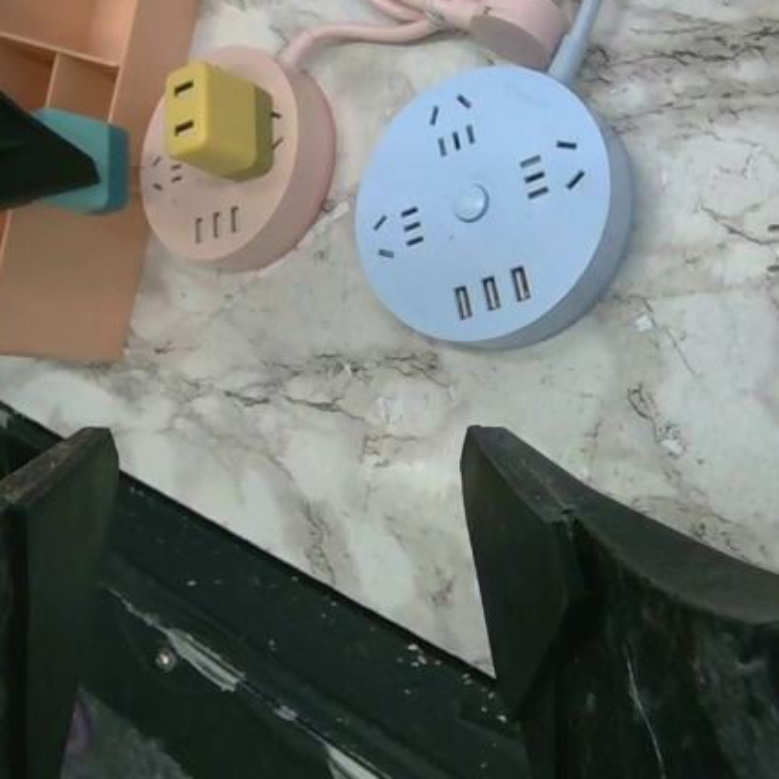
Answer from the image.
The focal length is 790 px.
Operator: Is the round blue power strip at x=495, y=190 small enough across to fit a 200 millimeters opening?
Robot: Yep
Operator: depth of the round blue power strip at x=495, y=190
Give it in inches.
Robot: Approx. 11.8 inches
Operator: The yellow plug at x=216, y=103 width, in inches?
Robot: Approx. 1.9 inches
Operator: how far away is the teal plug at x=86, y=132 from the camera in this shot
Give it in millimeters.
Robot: Approx. 365 millimeters
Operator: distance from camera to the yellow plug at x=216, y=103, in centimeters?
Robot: Approx. 33.9 centimeters
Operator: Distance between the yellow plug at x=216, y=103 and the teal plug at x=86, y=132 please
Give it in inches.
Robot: Approx. 2.7 inches
